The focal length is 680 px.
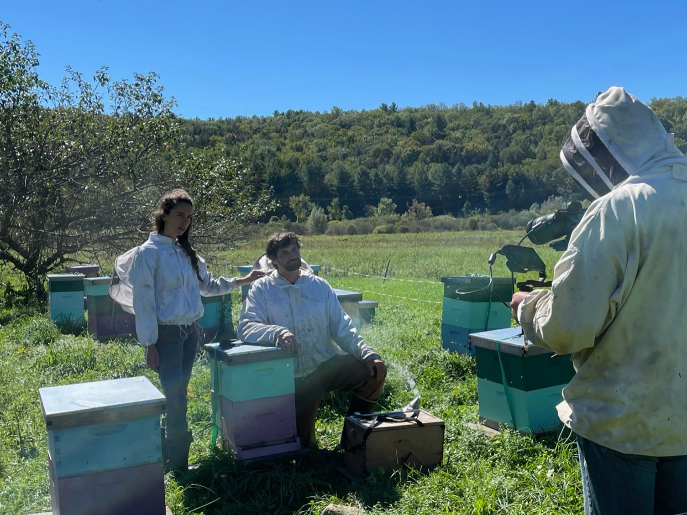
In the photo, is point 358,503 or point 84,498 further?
point 358,503

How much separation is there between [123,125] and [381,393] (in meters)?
9.54

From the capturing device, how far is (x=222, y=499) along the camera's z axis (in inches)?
152

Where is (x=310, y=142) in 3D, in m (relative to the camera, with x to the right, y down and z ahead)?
(-3.47, -12.08, 71.67)

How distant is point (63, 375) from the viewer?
22.5 feet

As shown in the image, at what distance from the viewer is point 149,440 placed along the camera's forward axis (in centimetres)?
313

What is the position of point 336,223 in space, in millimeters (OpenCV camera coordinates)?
(-442, -2273, 45816)

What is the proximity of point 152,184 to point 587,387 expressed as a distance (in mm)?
12324

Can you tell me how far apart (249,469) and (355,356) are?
1030 mm

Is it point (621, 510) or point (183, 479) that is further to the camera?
point (183, 479)

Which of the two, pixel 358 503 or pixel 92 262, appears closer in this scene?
pixel 358 503

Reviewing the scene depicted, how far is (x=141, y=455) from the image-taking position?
312 cm

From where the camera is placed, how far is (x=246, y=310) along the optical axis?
4650mm

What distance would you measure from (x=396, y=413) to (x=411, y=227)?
3888 centimetres

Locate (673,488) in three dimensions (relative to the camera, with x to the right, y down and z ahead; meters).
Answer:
(0.98, 0.69, 1.99)

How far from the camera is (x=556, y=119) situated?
70.3m

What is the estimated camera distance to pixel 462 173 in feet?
196

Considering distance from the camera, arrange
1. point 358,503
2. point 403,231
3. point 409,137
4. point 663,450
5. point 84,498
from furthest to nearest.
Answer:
point 409,137, point 403,231, point 358,503, point 84,498, point 663,450

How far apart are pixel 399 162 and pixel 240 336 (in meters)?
61.3

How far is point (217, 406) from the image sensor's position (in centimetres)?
446

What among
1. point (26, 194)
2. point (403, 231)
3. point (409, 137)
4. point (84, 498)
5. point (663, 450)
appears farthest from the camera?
point (409, 137)

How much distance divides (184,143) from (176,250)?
1076cm

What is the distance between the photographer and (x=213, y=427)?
455 cm
